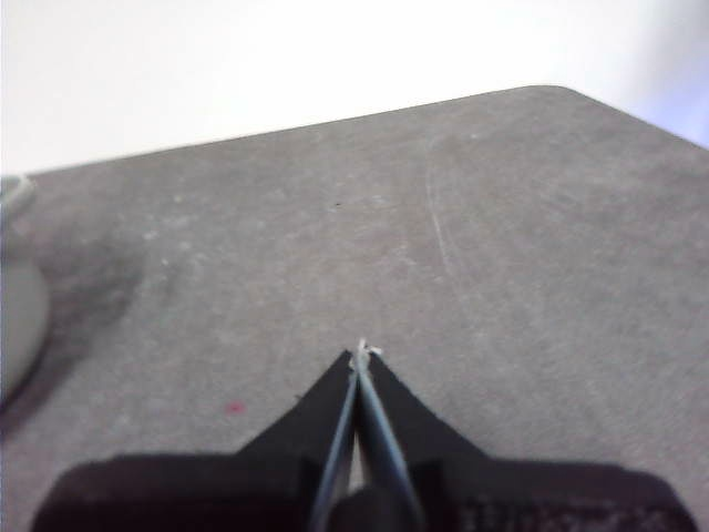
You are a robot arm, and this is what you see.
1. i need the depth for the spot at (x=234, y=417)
Estimated at 27.9 cm.
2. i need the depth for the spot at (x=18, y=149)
Estimated at 68.2 cm.
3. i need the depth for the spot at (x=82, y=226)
Estimated at 52.9 cm.
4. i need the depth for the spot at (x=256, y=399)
Estimated at 28.8 cm.
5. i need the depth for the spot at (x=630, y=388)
Estimated at 26.1 cm.
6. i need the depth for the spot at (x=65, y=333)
Estimated at 36.8 cm.
